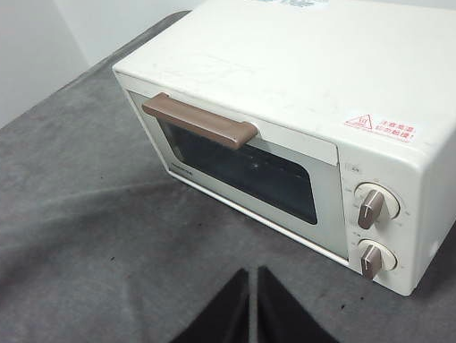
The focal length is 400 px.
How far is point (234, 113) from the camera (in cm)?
36.8
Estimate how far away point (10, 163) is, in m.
0.746
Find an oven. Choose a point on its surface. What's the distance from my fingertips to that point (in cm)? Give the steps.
Where the fingertips would meet: pixel (254, 281), depth ~ 12.3 cm
Oven: pixel (333, 87), depth ~ 34.4 cm
Ahead = object depth - fingertip depth = 34.4 - 12.3 = 22.1 cm
Right of the fingertips ~ 6.9 cm
Down from the fingertips ~ -11.2 cm
Distance = sqrt(ahead**2 + right**2 + down**2) = sqrt(22.1**2 + 6.9**2 + (-11.2)**2) = 25.7 cm
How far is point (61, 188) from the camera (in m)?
0.664
